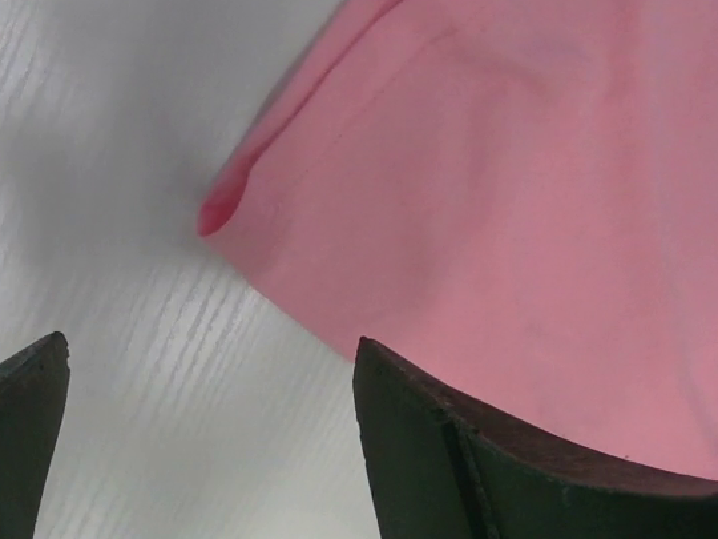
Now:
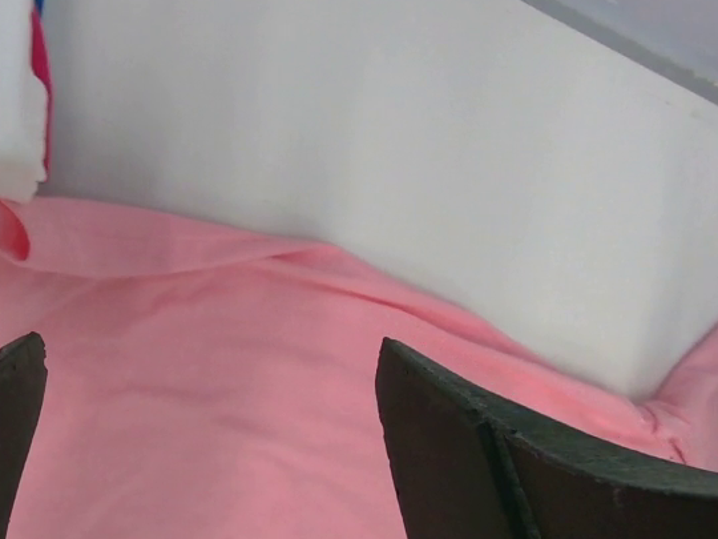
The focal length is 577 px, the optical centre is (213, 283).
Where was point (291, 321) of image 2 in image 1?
out of view
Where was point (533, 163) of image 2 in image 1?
out of view
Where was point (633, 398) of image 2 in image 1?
out of view
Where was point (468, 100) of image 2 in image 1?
out of view
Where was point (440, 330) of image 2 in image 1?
out of view
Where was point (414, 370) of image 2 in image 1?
on the gripper
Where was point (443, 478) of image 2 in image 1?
on the gripper
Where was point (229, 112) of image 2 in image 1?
out of view
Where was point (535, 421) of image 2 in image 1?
on the gripper
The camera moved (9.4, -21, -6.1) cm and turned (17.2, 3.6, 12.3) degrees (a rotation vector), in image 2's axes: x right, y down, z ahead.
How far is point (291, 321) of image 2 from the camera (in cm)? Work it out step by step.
In image 1: out of view, so can't triangulate
Depth ≈ 27.9 cm
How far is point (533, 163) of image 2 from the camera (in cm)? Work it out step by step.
In image 1: out of view, so can't triangulate
Depth ≈ 32.4 cm
